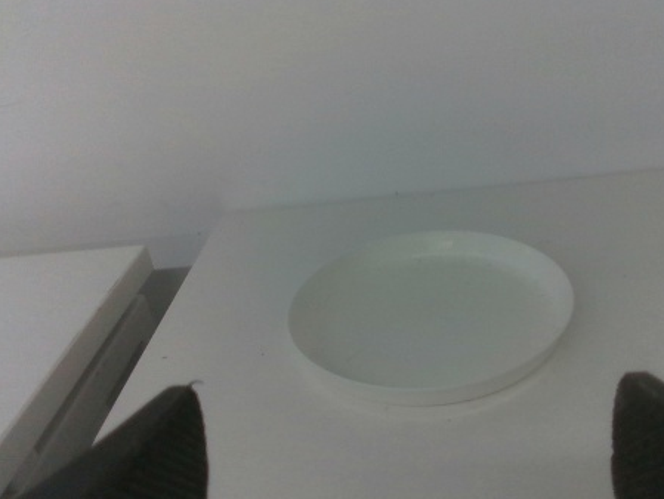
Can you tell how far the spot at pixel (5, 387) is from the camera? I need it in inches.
18.0
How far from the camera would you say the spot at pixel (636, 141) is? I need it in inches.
22.8
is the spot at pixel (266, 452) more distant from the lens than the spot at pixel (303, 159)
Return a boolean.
False
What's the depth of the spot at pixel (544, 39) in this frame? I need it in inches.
21.5
